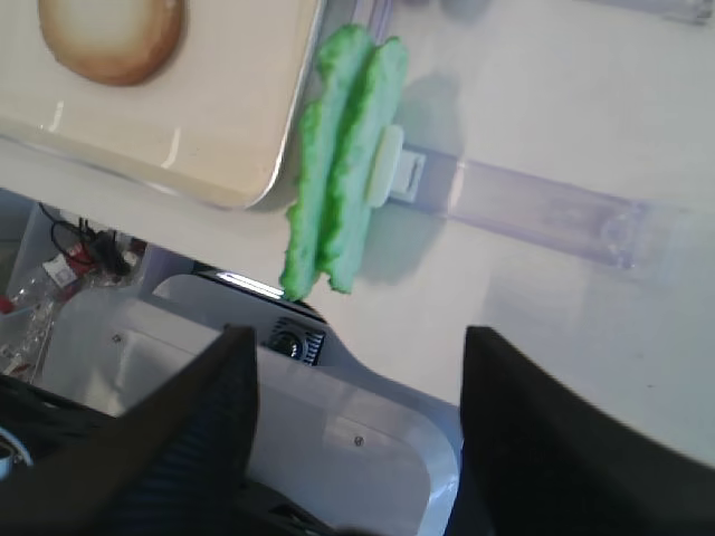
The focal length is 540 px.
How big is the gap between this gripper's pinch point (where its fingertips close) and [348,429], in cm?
45.6

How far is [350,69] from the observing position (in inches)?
7.93

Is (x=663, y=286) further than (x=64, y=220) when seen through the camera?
No

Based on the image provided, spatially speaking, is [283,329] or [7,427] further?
[283,329]

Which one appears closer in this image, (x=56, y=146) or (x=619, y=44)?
(x=619, y=44)

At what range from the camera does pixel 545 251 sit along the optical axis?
11.11 inches

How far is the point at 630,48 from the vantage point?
26.9 cm

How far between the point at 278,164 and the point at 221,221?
58 millimetres

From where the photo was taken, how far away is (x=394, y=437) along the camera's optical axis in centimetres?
54.3

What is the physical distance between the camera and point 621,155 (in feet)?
0.890

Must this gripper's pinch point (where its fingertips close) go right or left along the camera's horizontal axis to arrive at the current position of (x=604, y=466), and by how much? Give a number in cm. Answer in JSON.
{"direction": "right", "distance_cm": 3.0}

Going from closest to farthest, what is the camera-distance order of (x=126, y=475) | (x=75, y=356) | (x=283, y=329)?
(x=126, y=475) → (x=75, y=356) → (x=283, y=329)

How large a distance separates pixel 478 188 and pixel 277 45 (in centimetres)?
14.1

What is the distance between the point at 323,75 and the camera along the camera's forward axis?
0.189 metres

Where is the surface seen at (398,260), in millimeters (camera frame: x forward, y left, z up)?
(303, -21, -5)

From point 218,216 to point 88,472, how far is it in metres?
0.274

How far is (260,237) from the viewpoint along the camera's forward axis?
1.061 ft

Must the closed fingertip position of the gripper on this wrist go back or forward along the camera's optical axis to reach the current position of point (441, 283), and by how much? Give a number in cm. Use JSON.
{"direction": "forward", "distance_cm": 17.8}

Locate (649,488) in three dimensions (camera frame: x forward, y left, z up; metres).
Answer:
(0.060, -0.032, -0.026)

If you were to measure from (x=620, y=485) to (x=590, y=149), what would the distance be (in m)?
0.244

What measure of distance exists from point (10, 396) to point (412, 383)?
361 millimetres

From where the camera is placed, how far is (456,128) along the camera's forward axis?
0.958 ft

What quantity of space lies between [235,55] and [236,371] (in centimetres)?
26.3

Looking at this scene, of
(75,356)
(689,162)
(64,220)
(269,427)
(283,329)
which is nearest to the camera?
(689,162)

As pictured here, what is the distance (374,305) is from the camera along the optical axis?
307 millimetres

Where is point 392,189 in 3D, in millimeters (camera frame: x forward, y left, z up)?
(257, -15, 29)

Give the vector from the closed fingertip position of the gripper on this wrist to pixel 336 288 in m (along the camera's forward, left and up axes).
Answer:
(0.122, 0.010, 0.016)
